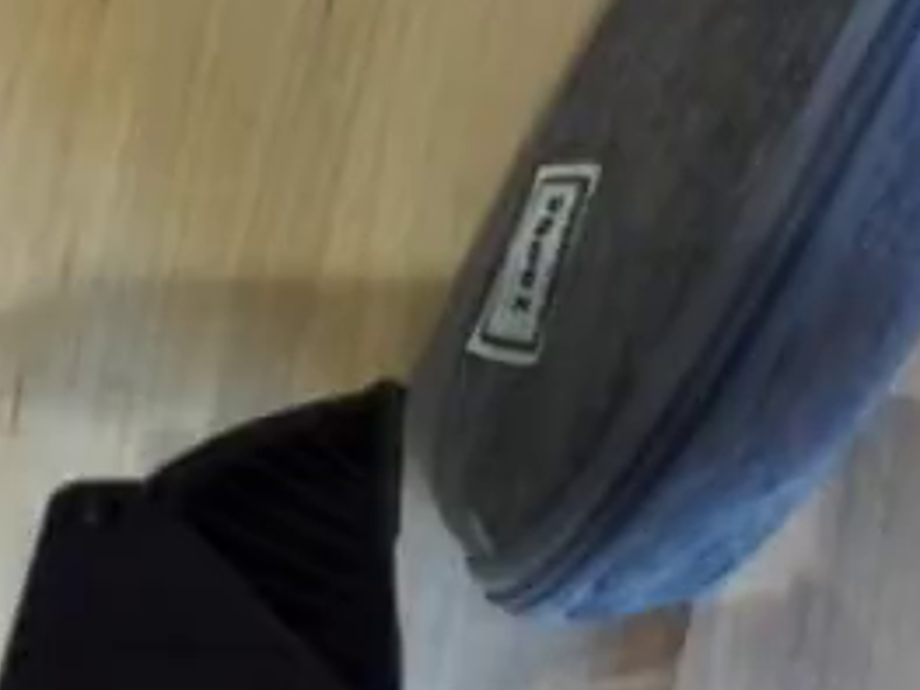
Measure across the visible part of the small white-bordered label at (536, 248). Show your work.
Actual size: about 3.8 cm
Endpoints: (498, 363), (563, 167)
Size in pixels = sqrt((563 - 498)^2 + (363 - 167)^2) = 206 px
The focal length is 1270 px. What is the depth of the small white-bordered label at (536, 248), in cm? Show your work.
Depth = focal length * actual size / size in pixels = 1270 * 3.8 / 206 = 23.4 cm
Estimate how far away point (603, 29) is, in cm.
25.6
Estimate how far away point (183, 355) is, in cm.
26.7
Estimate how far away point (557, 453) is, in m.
0.212
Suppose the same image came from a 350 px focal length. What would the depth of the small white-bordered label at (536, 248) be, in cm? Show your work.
Depth = focal length * actual size / size in pixels = 350 * 3.8 / 206 = 6.5 cm
